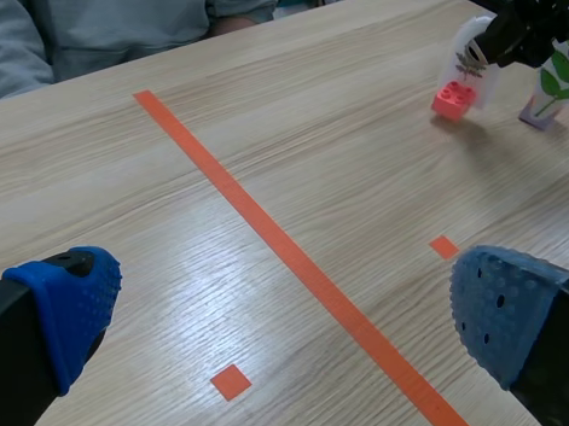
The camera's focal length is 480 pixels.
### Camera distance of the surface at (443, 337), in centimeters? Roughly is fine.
35 cm.

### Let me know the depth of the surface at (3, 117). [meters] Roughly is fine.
0.47 m.

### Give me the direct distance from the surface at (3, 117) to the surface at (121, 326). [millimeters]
That's roughly 283 mm.

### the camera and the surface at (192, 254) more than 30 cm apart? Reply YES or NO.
YES

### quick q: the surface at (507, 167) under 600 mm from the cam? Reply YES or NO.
YES

